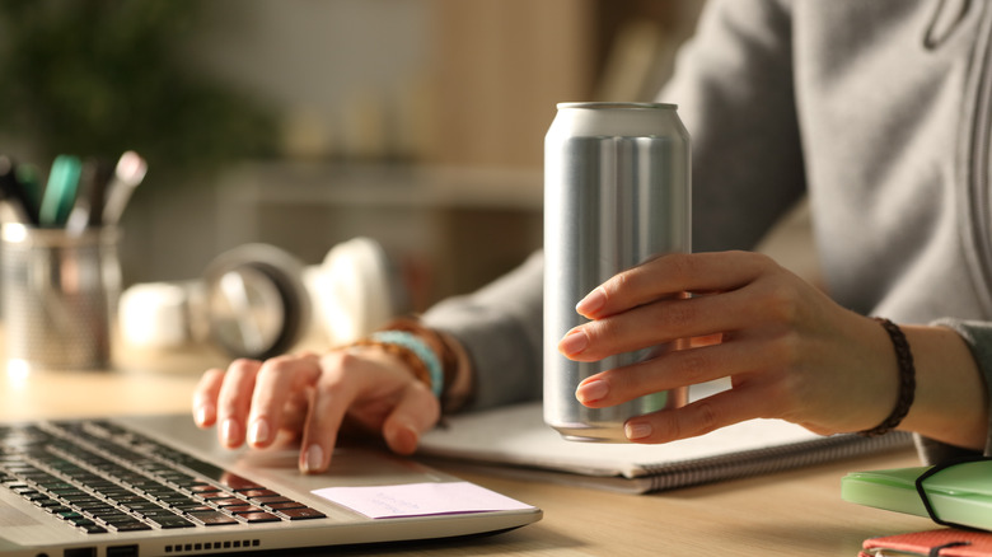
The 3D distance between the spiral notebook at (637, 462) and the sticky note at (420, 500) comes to 12.9 centimeters.
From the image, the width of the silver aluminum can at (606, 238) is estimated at 6.1 centimeters.
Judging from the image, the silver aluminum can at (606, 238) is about 14.1 centimeters long.
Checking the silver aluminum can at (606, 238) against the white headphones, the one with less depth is the silver aluminum can.
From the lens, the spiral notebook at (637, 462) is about 87.8 centimeters away.
